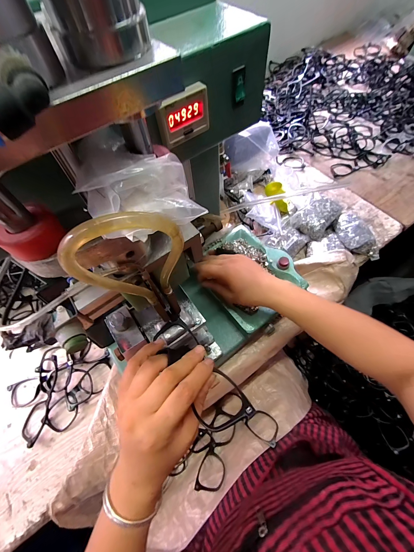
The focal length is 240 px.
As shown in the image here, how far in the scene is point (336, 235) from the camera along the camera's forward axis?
0.536 meters

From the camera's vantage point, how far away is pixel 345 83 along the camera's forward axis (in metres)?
0.908

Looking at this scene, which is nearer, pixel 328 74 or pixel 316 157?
pixel 316 157

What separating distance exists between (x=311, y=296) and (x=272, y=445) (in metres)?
0.290

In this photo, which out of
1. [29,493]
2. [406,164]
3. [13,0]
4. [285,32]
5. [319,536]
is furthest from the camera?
[285,32]

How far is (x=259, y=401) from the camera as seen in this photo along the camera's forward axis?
0.505 metres

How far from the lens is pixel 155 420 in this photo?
8.02 inches

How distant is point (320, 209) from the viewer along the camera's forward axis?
54.3cm

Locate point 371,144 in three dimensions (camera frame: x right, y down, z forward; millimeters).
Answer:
(495, -396, 708)

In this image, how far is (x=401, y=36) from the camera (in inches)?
38.18

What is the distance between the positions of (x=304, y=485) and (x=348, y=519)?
0.069m

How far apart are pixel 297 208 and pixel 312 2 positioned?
1041 millimetres

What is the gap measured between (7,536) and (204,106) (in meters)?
0.620

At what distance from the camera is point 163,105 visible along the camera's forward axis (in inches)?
7.16

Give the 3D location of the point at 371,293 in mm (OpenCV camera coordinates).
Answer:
(483, 51, 693)

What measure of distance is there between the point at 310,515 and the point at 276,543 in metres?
0.042

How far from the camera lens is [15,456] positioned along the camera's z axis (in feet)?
1.303

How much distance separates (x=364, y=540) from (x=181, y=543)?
1.173ft

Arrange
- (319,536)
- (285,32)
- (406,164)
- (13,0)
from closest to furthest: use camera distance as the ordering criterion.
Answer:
1. (13,0)
2. (319,536)
3. (406,164)
4. (285,32)

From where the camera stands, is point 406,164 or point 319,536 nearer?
point 319,536

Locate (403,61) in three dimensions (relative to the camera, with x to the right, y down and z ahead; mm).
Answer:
(739, -810, 889)

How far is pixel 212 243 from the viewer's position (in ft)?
1.588

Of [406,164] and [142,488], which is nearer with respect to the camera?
[142,488]
